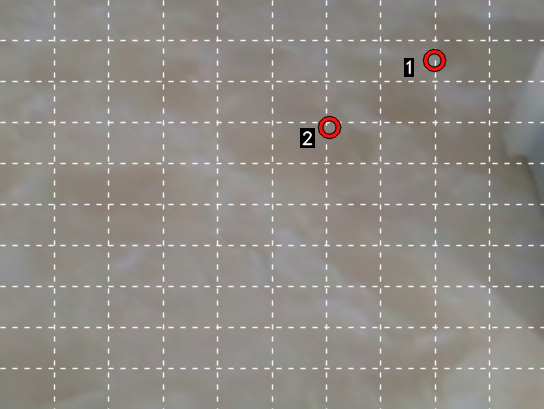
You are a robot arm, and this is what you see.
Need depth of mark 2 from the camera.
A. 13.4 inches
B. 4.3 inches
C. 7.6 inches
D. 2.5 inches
A
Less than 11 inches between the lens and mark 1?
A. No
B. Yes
A
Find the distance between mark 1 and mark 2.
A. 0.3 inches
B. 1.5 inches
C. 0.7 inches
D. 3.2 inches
D
